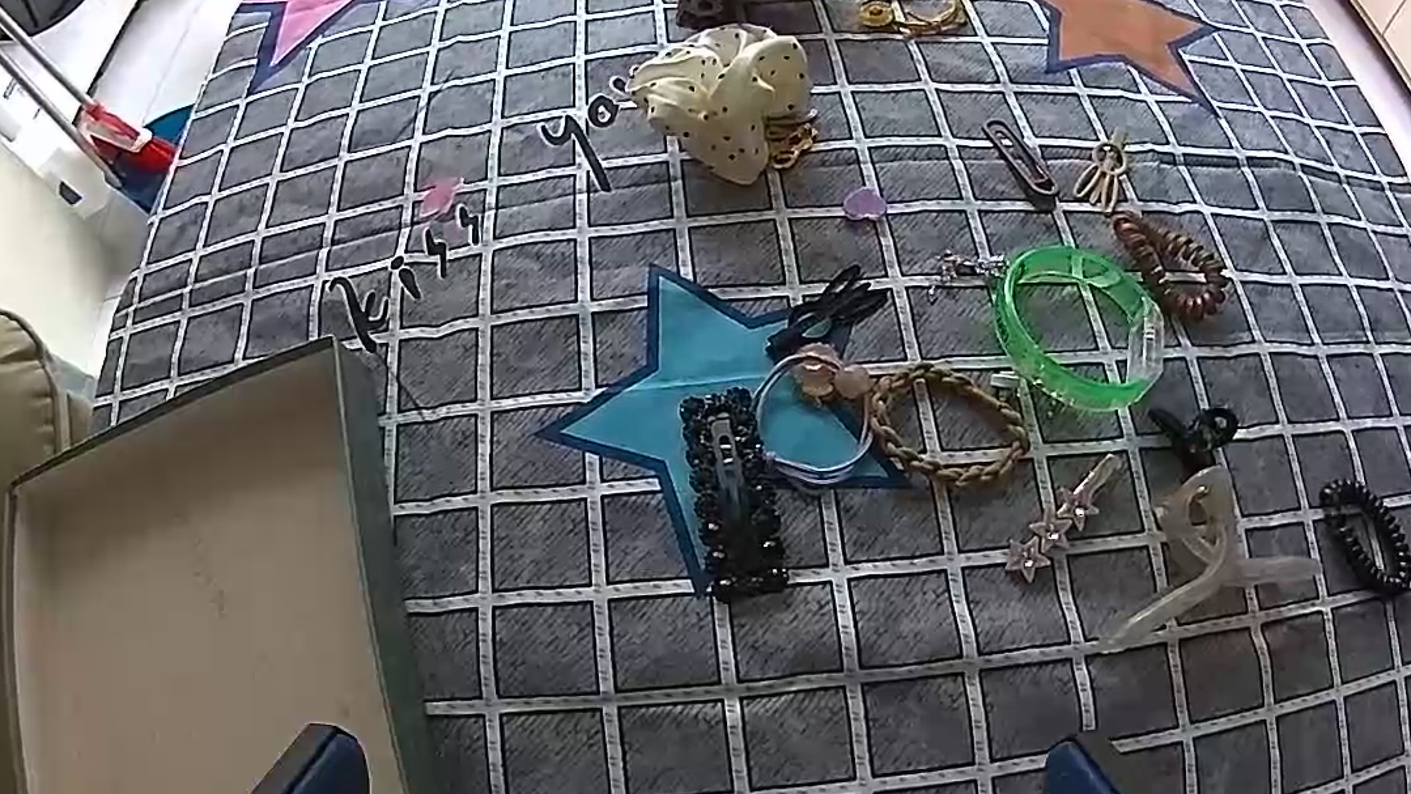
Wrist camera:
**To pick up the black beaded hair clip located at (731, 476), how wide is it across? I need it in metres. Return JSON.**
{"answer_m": 0.030}

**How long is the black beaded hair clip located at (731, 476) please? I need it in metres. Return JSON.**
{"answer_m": 0.078}

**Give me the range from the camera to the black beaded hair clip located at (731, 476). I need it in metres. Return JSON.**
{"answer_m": 0.297}

